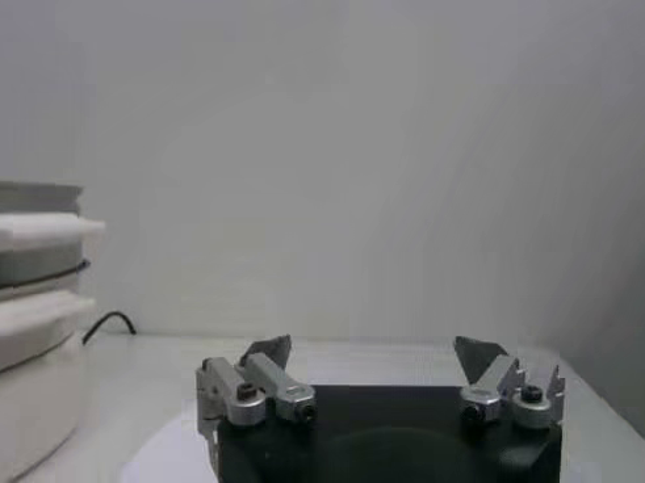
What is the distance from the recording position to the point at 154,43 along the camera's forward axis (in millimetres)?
653

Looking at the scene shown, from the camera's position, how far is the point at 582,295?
0.584 meters

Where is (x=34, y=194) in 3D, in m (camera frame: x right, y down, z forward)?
(-0.210, -0.034, 0.330)

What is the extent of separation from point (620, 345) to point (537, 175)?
0.274 m

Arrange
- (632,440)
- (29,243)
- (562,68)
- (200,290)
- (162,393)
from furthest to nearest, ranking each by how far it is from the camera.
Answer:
(200,290)
(562,68)
(162,393)
(632,440)
(29,243)

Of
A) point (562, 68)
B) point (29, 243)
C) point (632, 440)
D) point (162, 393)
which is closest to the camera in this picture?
point (29, 243)

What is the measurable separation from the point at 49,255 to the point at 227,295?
34.9 cm

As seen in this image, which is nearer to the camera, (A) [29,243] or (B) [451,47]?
(A) [29,243]

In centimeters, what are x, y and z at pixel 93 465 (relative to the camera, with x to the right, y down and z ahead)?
(-17.9, 17.7, 35.0)

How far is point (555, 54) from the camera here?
555 millimetres

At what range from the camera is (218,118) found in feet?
2.127

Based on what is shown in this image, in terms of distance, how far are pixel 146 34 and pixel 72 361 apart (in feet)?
1.617

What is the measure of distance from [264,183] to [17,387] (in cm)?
40.0

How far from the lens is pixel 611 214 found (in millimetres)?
565

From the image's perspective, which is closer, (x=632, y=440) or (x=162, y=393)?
(x=632, y=440)

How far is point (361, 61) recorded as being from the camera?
1.974 ft

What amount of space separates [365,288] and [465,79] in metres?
0.327

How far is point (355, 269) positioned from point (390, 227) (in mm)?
81

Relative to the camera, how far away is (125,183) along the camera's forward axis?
2.245 ft

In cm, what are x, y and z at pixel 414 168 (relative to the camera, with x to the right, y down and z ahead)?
(13.2, -10.4, 60.6)

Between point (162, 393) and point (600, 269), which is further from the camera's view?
point (600, 269)

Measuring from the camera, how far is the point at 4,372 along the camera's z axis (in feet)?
1.029

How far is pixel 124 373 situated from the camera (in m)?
0.540
